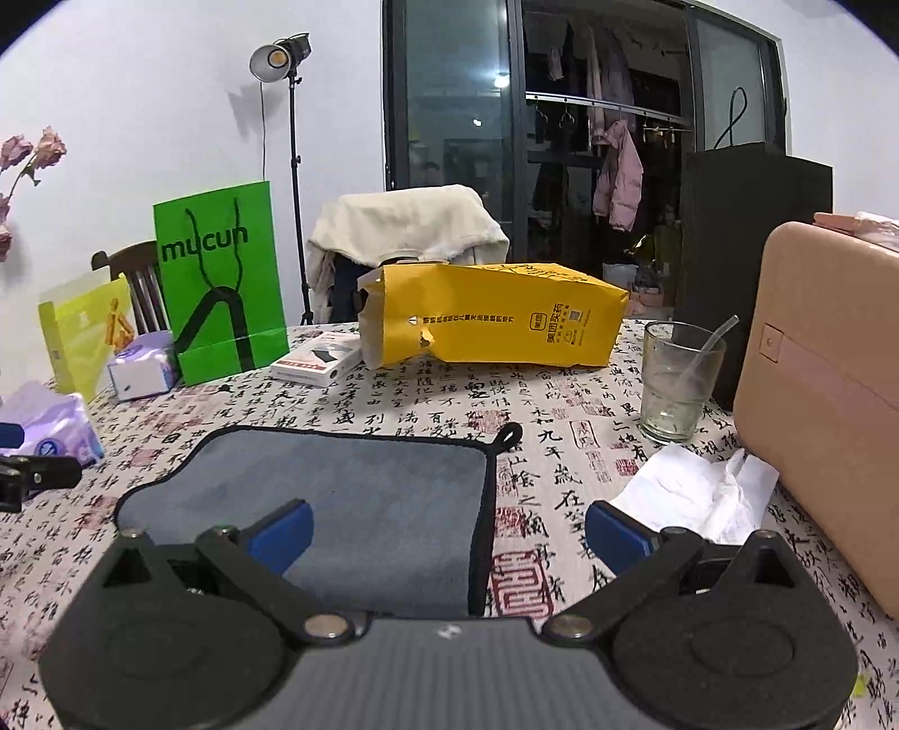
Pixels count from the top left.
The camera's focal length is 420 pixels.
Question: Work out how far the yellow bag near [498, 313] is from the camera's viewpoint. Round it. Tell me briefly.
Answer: Somewhere near 46 centimeters.

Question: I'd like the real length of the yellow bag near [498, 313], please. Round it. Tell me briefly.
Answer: Maybe 34 centimeters.

